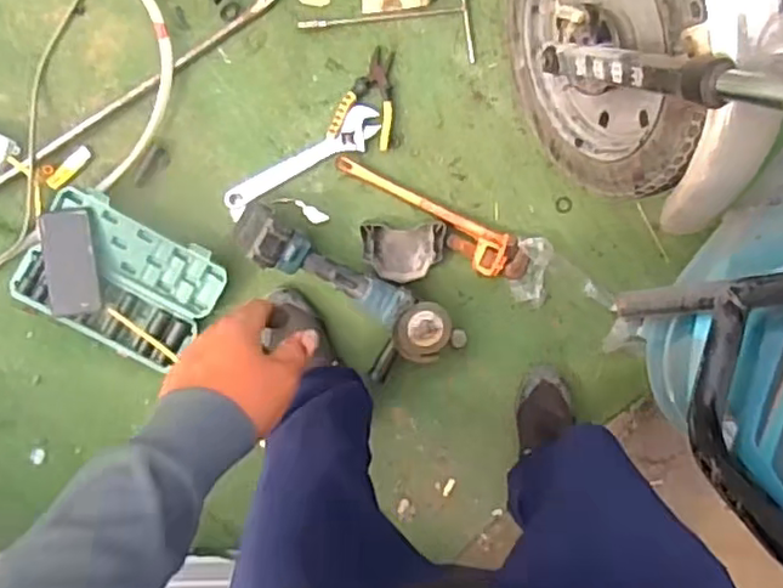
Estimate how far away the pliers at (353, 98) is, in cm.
124.0
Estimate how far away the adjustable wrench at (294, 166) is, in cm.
123.7
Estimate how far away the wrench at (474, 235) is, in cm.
127.0
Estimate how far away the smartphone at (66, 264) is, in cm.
118.6
